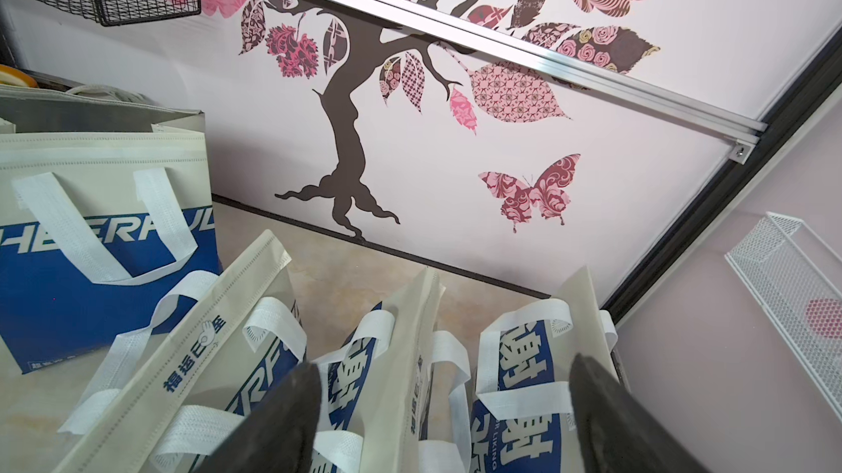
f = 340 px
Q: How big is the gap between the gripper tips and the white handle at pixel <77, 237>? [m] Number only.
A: 0.41
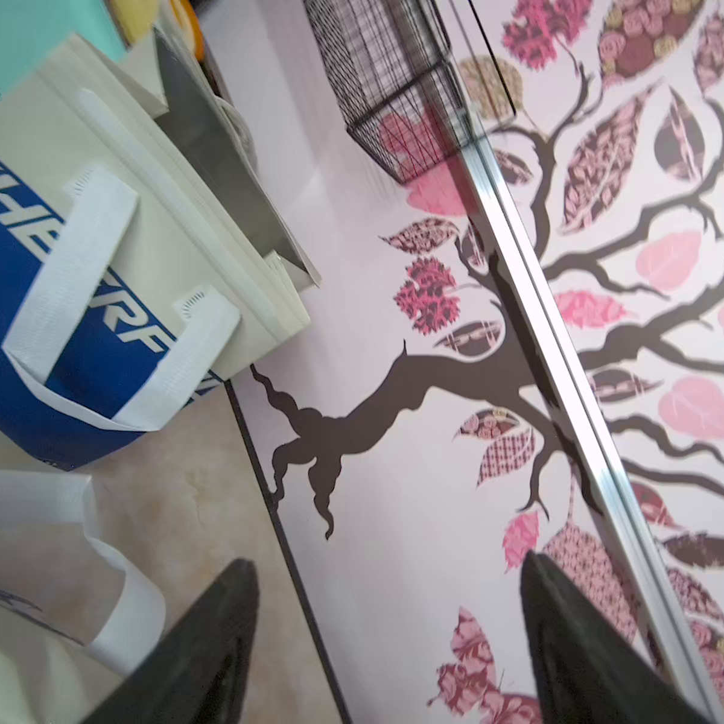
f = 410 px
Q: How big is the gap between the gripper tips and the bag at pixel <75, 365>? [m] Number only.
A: 0.29
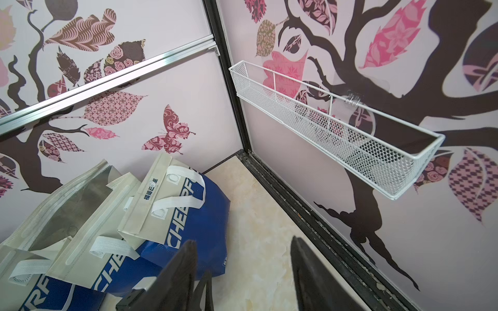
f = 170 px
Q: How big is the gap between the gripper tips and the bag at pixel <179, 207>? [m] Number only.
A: 0.32
